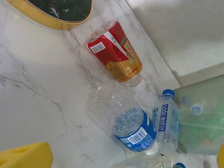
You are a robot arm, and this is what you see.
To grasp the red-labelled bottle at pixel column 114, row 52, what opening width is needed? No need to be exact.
Approx. 2in
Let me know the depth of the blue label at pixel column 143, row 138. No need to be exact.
Approx. 10in
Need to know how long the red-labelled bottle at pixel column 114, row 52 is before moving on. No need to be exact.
Approx. 5in
